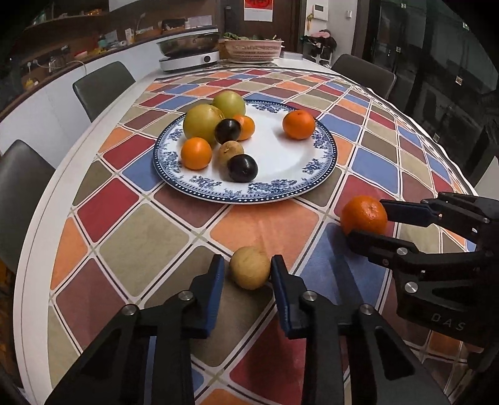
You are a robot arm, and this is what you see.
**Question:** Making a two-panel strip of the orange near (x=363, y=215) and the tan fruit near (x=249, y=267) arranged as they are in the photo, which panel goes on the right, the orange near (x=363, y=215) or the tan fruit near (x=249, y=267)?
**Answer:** the orange

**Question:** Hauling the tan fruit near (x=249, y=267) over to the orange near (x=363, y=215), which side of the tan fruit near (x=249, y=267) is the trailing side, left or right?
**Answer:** left

